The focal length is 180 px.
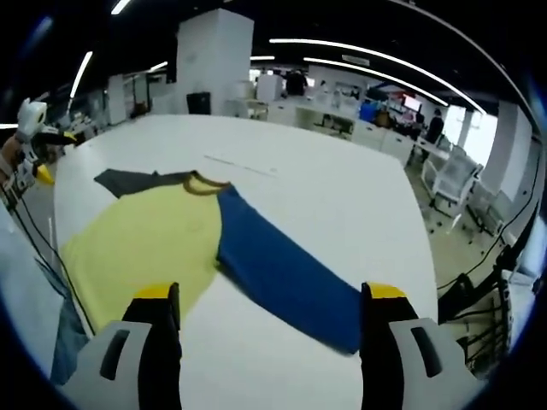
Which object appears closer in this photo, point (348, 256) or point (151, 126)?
point (348, 256)

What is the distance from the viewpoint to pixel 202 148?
65.8 centimetres

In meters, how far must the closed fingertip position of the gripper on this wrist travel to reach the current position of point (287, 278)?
0.141

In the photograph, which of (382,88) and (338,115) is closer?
(338,115)

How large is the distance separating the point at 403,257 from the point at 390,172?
47.9cm

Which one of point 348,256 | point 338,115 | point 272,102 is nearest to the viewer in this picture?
point 348,256

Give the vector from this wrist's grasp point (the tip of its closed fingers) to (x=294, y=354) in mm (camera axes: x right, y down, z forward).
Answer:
(19, 128, 40)

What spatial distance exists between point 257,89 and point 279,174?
231.1 centimetres

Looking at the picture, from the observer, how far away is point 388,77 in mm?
3915

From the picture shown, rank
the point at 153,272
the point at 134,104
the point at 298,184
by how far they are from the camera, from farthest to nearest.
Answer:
the point at 134,104 → the point at 298,184 → the point at 153,272

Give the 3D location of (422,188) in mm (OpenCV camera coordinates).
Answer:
(2577, -298, 2252)

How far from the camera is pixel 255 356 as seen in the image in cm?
16.3

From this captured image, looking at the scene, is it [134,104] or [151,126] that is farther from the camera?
[134,104]

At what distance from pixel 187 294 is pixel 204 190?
0.262 metres

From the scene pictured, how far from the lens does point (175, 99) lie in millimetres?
2747

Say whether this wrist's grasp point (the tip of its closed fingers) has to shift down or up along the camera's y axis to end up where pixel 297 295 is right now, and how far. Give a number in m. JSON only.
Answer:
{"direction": "down", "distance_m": 0.073}

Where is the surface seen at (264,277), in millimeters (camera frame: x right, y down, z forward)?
(-9, 107, 257)

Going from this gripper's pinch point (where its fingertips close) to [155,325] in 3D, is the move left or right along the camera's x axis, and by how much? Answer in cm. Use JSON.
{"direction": "left", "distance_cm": 6.3}

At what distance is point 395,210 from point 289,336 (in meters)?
0.429

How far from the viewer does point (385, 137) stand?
174.6 cm

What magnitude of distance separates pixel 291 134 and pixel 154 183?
2.263ft

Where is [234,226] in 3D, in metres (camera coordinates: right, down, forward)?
(-0.067, 0.039, 0.335)

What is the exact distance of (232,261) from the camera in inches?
10.19

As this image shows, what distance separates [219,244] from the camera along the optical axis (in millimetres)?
290

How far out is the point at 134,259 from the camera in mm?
246

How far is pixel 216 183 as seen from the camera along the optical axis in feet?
1.462

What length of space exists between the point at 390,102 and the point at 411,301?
6227 mm
